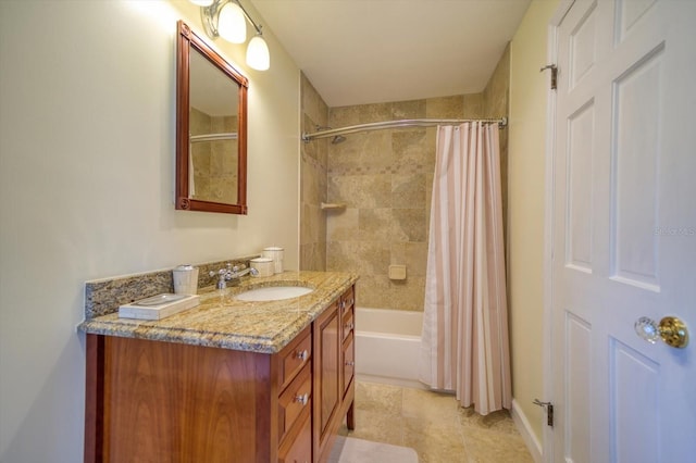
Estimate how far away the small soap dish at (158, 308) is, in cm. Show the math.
Opposite edges: (119, 318), (199, 296)
Real size ≈ 24.7 cm
Size in the image = √((199 - 119)² + (318 - 296)²) = 83 px
Focal length ≈ 270 px
Depth = focal length · real size / size in the image = 270 · 24.7 / 83 = 80.3 cm
